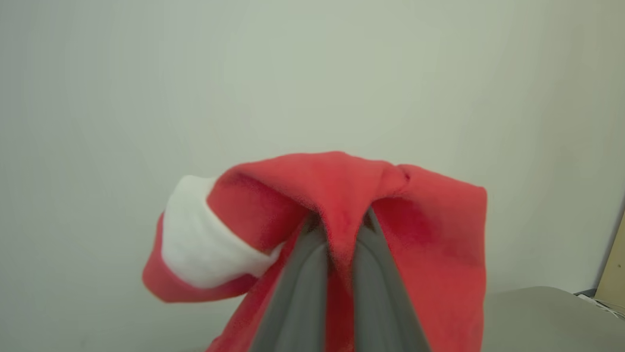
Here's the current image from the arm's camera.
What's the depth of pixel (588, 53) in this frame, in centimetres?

77.2 centimetres.

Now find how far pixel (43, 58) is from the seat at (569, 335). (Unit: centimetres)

115.5 centimetres.

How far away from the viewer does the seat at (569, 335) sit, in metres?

0.541 metres.

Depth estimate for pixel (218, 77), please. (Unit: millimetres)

614 millimetres.

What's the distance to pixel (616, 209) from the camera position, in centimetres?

92.3 centimetres.

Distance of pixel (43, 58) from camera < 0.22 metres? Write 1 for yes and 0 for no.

0

